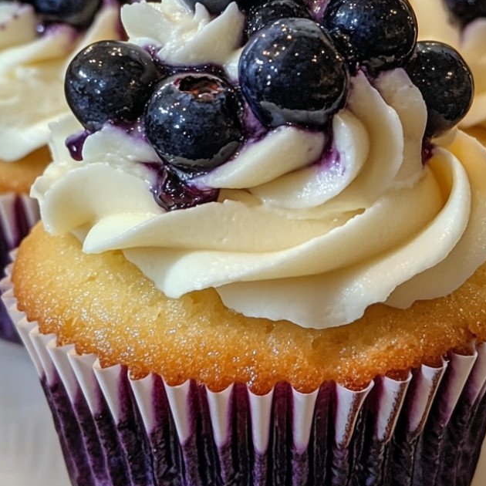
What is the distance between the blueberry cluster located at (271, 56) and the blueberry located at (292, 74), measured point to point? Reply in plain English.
The blueberry cluster located at (271, 56) and the blueberry located at (292, 74) are 0.4 centimetres apart.
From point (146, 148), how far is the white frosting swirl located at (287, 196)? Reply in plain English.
The distance from point (146, 148) to the white frosting swirl located at (287, 196) is 1.9 centimetres.
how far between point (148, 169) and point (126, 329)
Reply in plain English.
The distance from point (148, 169) to point (126, 329) is 2.1 centimetres.
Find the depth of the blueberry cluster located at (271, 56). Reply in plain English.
From the lens, the blueberry cluster located at (271, 56) is about 18.0 centimetres away.
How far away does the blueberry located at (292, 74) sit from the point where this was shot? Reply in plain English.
The image puts the blueberry located at (292, 74) at a depth of 17.9 centimetres.
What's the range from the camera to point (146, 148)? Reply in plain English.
Point (146, 148) sits 19.3 centimetres from the camera.
